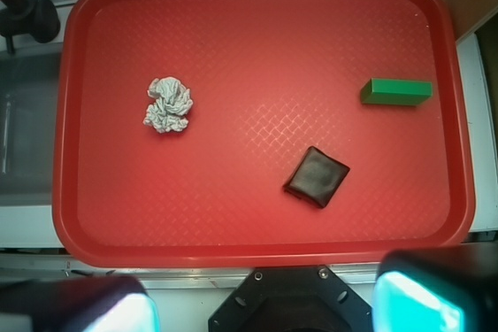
**Question:** What's the minimum gripper opening that fits around the white paper @ 169,104?
A) 3.5 centimetres
B) 6.8 centimetres
C) 13.1 centimetres
D) 1.8 centimetres
**Answer:** A

**Question:** If you measured the green rectangular block @ 396,92 with a tape, what would you get along its longest side?
A) 41.3 centimetres
B) 12.9 centimetres
C) 23.1 centimetres
D) 7.2 centimetres
**Answer:** D

**Question:** How much distance separates the camera from the black squarish block @ 317,176?
A) 27.4 centimetres
B) 41.4 centimetres
C) 18.2 centimetres
D) 12.0 centimetres
**Answer:** A

**Question:** Measure the white paper @ 169,104 for me, longest side.
A) 9.1 centimetres
B) 5.1 centimetres
C) 2.9 centimetres
**Answer:** B

**Question:** What's the depth of the red tray @ 266,247 in this frame?
A) 16.9 centimetres
B) 28.1 centimetres
C) 10.2 centimetres
**Answer:** B

**Question:** What width must the gripper clear to close on the green rectangular block @ 396,92?
A) 2.7 centimetres
B) 4.6 centimetres
**Answer:** A

